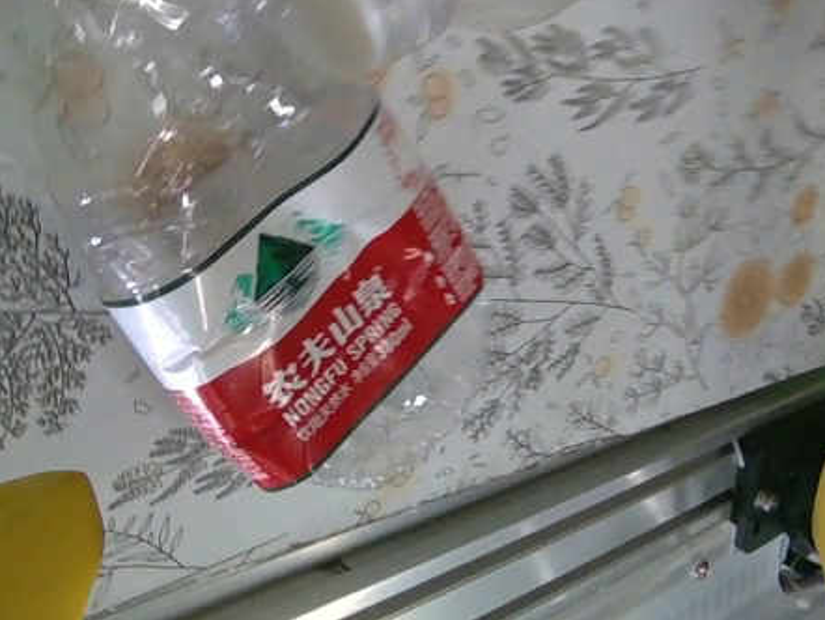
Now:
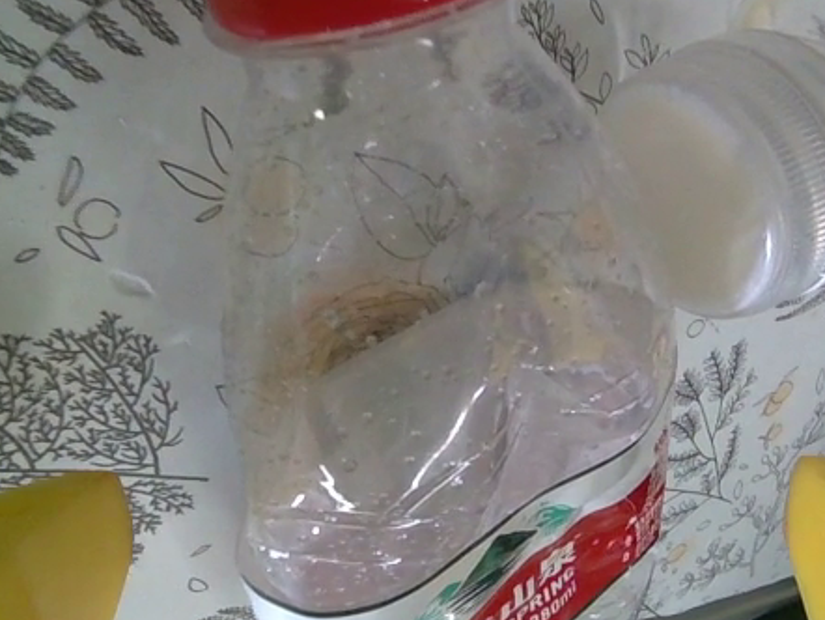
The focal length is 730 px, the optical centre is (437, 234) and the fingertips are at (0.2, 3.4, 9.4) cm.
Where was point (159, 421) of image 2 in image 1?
[60, 266]
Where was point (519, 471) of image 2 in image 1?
[247, 175]
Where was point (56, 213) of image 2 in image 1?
out of view
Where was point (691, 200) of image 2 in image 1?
out of view
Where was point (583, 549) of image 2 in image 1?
[390, 282]
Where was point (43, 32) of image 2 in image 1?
out of view
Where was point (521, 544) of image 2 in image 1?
[305, 257]
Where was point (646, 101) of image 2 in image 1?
out of view
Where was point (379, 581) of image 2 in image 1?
[165, 258]
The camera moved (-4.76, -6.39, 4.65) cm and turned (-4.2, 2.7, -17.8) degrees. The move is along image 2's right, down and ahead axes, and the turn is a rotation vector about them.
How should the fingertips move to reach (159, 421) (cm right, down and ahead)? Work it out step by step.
In image 1: (60, 266)
Lens distortion: small
With the camera's turn undone = (60, 266) rotated by (4.2, -2.7, 17.8) degrees = (31, 88)
Shift in y = 88 - 421 = -333 px
Pixels from centre = 88 - 234 = -146 px
Depth = (focal length * move down - pixels from centre * move ahead) / shift = (730 * (-6.39) - (-146) * 4.65) / (-333) = (-4664.7 - (-678.9)) / (-333) = -3985.8 / (-333) = 12.0 cm
Right of the camera = (x - centre x) * depth / focal length = (159 - 437) * 12.0 / 730 = -4.6 cm
Down from the camera = (y - centre y) * depth / focal length = (421 - 234) * 12.0 / 730 = 3.1 cm
Offset = (right, down, depth) - fingertips = (-4.6, 3.1, 12.0) - (0.2, 3.4, 9.4) = (-4.8, -0.3, 2.6) cm
Is that point where the fingertips would close? no
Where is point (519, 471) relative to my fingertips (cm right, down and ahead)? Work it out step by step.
In image 1: (247, 175)
Lens distortion: small
With the camera's turn undone = (247, 175) rotated by (4.2, -2.7, 17.8) degrees = (244, 58)
Shift in y = 58 - 471 = -413 px
Pixels from centre = 58 - 234 = -176 px
Depth = (focal length * move down - pixels from centre * move ahead) / shift = (730 * (-6.39) - (-176) * 4.65) / (-413) = (-4664.7 - (-818.4)) / (-413) = -3846.3 / (-413) = 9.3 cm
Right of the camera = (x - centre x) * depth / focal length = (519 - 437) * 9.3 / 730 = 1.0 cm
Down from the camera = (y - centre y) * depth / focal length = (471 - 234) * 9.3 / 730 = 3.0 cm
Offset = (right, down, depth) - fingertips = (1.0, 3.0, 9.3) - (0.2, 3.4, 9.4) = (0.8, -0.4, -0.1) cm
Is that point where the fingertips would close? yes
